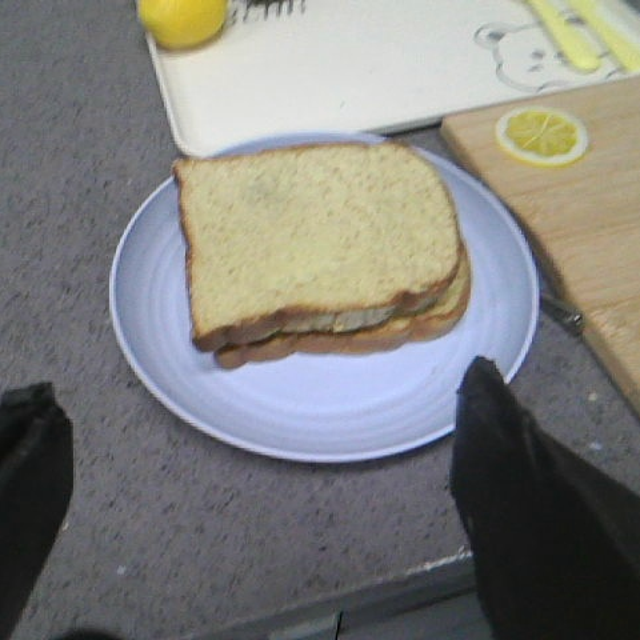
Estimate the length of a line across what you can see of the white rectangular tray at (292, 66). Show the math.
Actual span: about 30.2 cm
Opposite edges: (161, 85), (547, 37)
Span in the image = sqrt((547 - 161)^2 + (85 - 37)^2) = 389 px
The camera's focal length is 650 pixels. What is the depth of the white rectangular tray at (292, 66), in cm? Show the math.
Depth = focal length * actual span / span in the image = 650 * 30.2 / 389 = 50.5 cm
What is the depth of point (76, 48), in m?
0.543
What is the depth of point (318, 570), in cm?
28.7
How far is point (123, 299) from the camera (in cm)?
34.9
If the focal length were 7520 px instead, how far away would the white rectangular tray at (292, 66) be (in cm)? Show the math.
Depth = focal length * actual span / span in the image = 7520 * 30.2 / 389 = 583.8 cm
